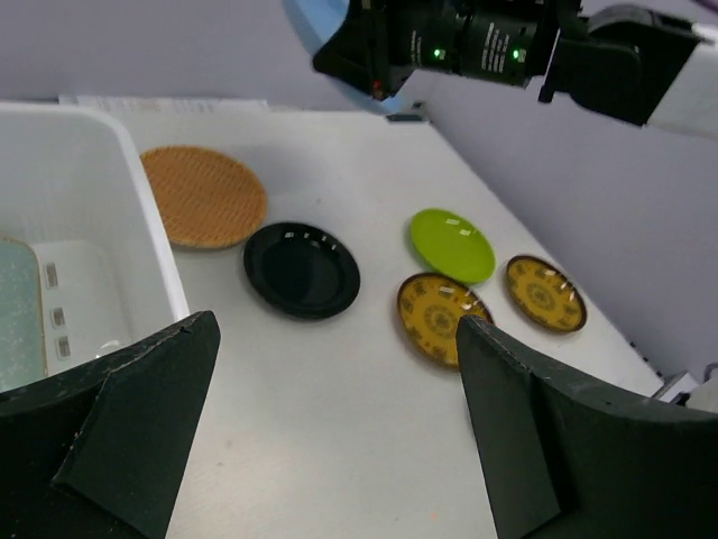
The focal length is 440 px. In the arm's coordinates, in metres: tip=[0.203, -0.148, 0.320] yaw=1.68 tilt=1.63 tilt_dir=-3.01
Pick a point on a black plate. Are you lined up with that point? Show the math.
Black plate: pixel (300, 268)
Going straight down, the gripper lands at: (206, 529)
Gap right in the picture ≈ 0.047 m
Gap up in the picture ≈ 0.296 m
Picture right, in the arm's axes = (cos(yaw), sin(yaw)) = (cos(1.68), sin(1.68)) = (-0.109, 0.994)
Picture up, in the arm's axes = (-sin(yaw), cos(yaw)) = (-0.994, -0.109)
Move = gap right × picture right + gap up × picture up = 0.047 × (-0.109, 0.994) + 0.296 × (-0.994, -0.109) = (-0.299, 0.014) m
Goal = tip + move = (0.203, -0.148) + (-0.299, 0.014) = (-0.096, -0.134) m
Length of the move = √((-0.299)² + 0.014²) = 0.299 m
Lined up (within 0.02 m)? 0.299 ≥ 0.02, so no
